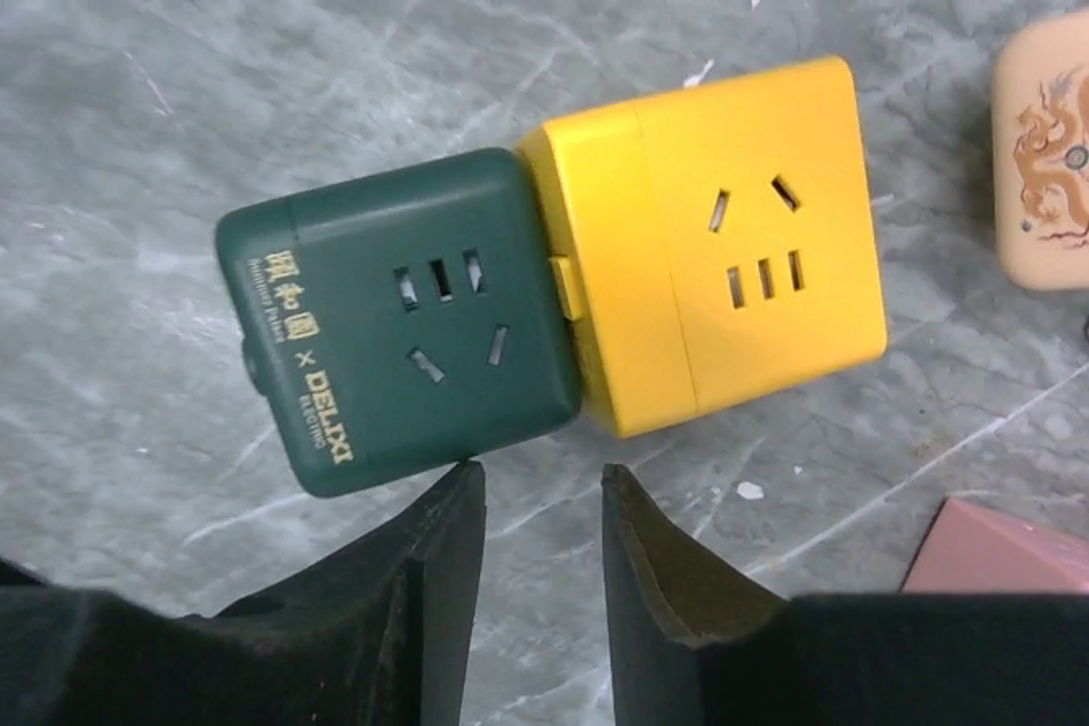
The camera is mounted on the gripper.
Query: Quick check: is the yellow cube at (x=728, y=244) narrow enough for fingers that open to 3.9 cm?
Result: No.
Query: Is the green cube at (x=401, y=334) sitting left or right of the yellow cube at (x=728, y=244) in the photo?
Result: left
